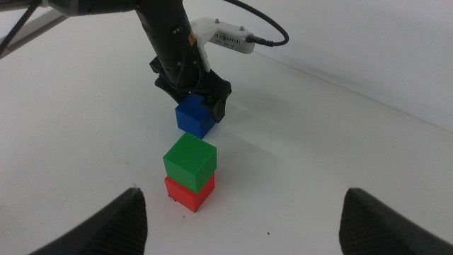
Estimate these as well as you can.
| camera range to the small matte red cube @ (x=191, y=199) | 0.435 m |
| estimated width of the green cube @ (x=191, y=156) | 0.066 m |
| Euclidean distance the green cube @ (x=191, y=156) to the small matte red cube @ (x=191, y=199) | 0.069 m |
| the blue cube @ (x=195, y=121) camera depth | 0.505 m |
